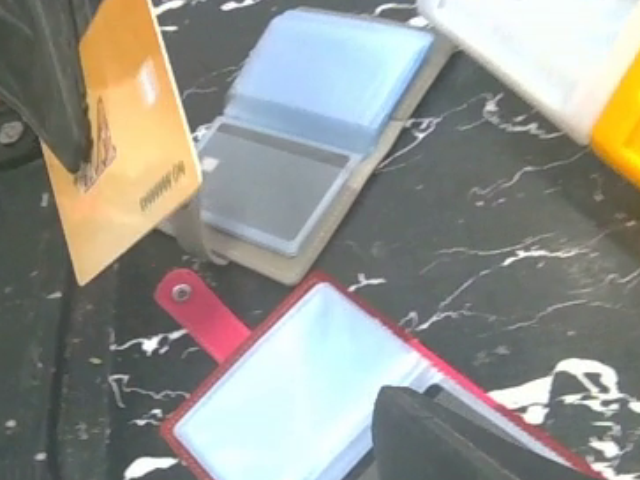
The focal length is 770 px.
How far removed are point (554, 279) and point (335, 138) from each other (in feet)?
0.412

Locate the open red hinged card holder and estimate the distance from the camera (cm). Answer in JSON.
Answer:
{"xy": [268, 419], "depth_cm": 31.5}

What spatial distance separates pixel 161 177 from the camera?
0.563 feet

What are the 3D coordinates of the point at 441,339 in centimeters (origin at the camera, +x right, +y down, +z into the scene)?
(4.8, 4.1, 32.7)

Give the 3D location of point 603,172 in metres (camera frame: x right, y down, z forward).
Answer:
(0.116, -0.027, 0.350)

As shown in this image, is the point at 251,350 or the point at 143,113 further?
the point at 251,350

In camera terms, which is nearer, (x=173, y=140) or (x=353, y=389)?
(x=173, y=140)

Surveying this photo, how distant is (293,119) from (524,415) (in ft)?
0.621

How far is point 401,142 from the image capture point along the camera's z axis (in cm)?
39.3

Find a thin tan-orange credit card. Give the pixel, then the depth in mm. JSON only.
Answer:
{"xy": [127, 136], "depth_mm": 182}

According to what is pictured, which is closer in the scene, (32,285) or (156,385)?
(156,385)

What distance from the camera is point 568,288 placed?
0.325 m

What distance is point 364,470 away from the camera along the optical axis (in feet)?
0.958

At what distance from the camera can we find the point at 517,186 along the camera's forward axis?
35.9cm

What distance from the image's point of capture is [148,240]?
40.8cm

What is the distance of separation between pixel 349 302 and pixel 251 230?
0.070 metres

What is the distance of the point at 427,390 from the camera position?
0.304m

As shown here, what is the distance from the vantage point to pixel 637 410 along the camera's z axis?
0.291 metres

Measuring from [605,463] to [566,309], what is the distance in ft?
0.204
